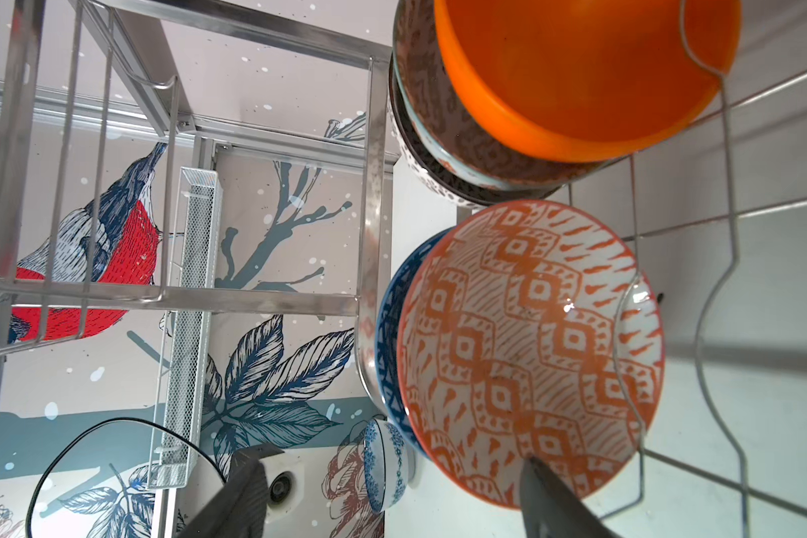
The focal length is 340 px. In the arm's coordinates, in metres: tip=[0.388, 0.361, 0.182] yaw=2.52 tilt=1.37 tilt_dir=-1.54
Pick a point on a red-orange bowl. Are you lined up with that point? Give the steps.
Red-orange bowl: at (528, 350)
Where the gripper would land if it went straight down: (762, 461)
Offset right in the image ~ -0.047 m
Offset up in the image ~ 0.051 m
Image right, in the arm's axes = (cos(yaw), sin(yaw)) = (cos(2.52), sin(2.52)) = (-0.813, 0.582)
Image up, in the arm's axes = (-sin(yaw), cos(yaw)) = (-0.582, -0.813)
Move = offset right * image right + offset up * image up = -0.047 * (-0.813, 0.582) + 0.051 * (-0.582, -0.813) = (0.009, -0.069) m
New position = tip + move = (0.388, 0.361) + (0.009, -0.069) = (0.397, 0.292) m
Distance to move = sqrt(0.009**2 + (-0.069)**2) = 0.070 m
Lined up (within 0.02 m)? 0.070 >= 0.02, so no
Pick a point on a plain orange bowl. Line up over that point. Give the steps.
Plain orange bowl: at (581, 62)
Where the gripper would land if it went straight down: (762, 461)
Offset right in the image ~ 0.041 m, ignoring height (the point only appears left of the landing spot because of the viewpoint)
Offset up in the image ~ 0.138 m
Image right, in the arm's axes = (cos(yaw), sin(yaw)) = (cos(2.52), sin(2.52)) = (-0.813, 0.582)
Image up, in the arm's axes = (-sin(yaw), cos(yaw)) = (-0.582, -0.813)
Move = offset right * image right + offset up * image up = 0.041 * (-0.813, 0.582) + 0.138 * (-0.582, -0.813) = (-0.114, -0.088) m
New position = tip + move = (0.388, 0.361) + (-0.114, -0.088) = (0.274, 0.273) m
Distance to move = sqrt((-0.114)**2 + (-0.088)**2) = 0.144 m
Lined up before the move (within 0.02 m)? 0.144 >= 0.02, so no
